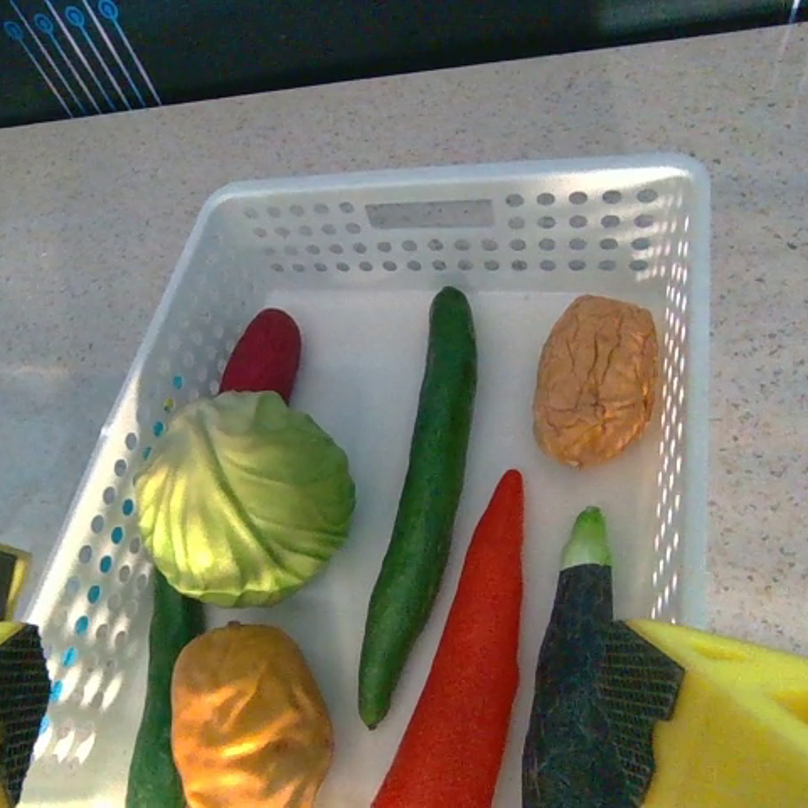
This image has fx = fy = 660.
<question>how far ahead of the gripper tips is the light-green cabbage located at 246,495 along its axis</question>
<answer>16.2 centimeters</answer>
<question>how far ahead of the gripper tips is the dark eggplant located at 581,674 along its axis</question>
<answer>11.4 centimeters</answer>
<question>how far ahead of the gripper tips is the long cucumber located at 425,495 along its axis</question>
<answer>18.8 centimeters</answer>
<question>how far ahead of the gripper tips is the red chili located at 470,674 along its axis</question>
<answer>12.3 centimeters</answer>
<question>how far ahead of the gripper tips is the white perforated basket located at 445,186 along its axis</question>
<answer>27.8 centimeters</answer>
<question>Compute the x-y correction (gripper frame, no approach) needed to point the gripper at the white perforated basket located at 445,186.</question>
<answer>right 6.4 centimeters and up 2.7 centimeters</answer>
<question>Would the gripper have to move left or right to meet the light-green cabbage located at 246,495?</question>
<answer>left</answer>
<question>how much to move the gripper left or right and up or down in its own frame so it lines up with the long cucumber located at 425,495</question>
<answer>right 5.0 centimeters and down 9.8 centimeters</answer>
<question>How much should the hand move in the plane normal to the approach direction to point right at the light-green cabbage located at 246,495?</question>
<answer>left 2.9 centimeters and down 8.1 centimeters</answer>
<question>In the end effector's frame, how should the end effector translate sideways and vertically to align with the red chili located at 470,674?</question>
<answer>right 6.2 centimeters and down 14.0 centimeters</answer>
